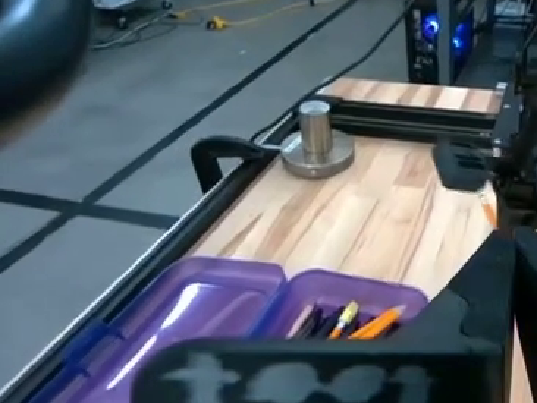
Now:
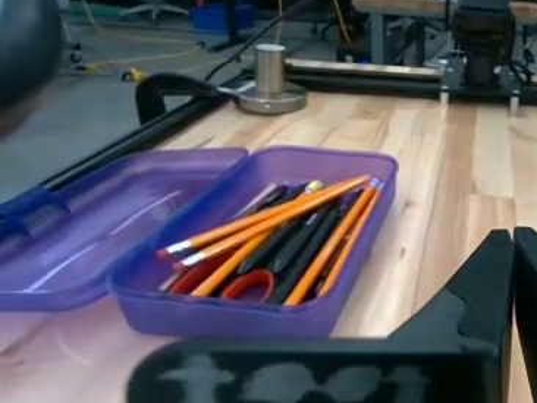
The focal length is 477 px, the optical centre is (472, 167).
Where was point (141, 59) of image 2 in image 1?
[223, 4]
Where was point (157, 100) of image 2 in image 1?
[212, 163]
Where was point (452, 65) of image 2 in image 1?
[509, 100]
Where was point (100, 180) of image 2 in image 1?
[152, 295]
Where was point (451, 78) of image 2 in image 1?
[505, 122]
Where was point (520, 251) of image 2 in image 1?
on the gripper
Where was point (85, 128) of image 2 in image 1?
[177, 82]
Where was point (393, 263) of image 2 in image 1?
out of view
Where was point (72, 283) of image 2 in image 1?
out of view
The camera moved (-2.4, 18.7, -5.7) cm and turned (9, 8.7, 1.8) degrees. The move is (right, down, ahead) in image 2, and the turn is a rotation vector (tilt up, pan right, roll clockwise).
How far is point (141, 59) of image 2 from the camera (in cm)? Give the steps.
Same point in image 1: (223, 4)
Lens distortion: small
With the camera's turn undone = (223, 4) rotated by (-9, -8.7, -1.8) degrees = (131, 82)
Shift in y = 82 - 59 = 23 px
Pixels from centre = 82 - 167 = -85 px
Depth = (focal length * move down - pixels from centre * move ahead) / shift = (477 * 18.7 - (-85) * (-5.7)) / 23 = (8919.9 - 484.5) / 23 = 8435.4 / 23 = 366.8 cm
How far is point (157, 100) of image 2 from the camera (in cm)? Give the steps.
Same point in image 1: (212, 163)
Lens distortion: small
With the camera's turn undone = (212, 163) rotated by (-9, -8.7, -1.8) degrees = (105, 253)
Shift in y = 253 - 100 = 153 px
Pixels from centre = 253 - 167 = 86 px
Depth = (focal length * move down - pixels from centre * move ahead) / shift = (477 * 18.7 - 86 * (-5.7)) / 153 = (8919.9 - (-490.2)) / 153 = 9410.1 / 153 = 61.5 cm
